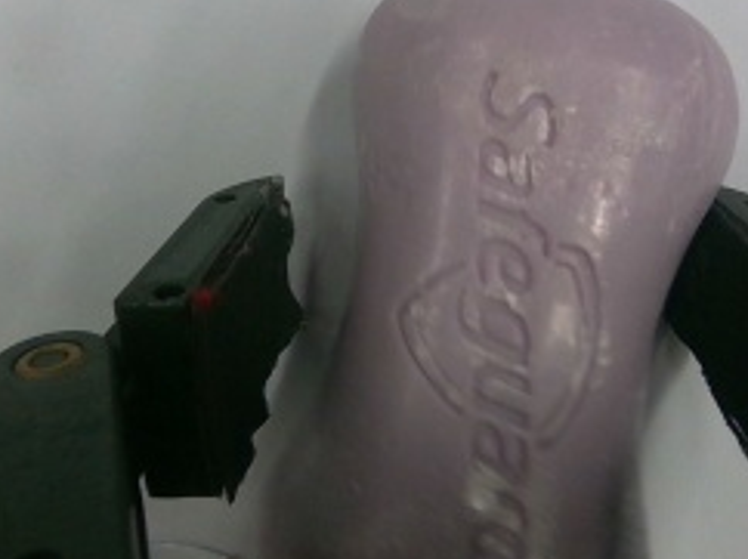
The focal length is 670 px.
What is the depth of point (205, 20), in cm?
11.2
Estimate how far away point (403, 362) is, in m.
0.071
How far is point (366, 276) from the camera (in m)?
0.076
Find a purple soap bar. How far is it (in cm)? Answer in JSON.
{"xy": [548, 109], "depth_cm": 7.3}
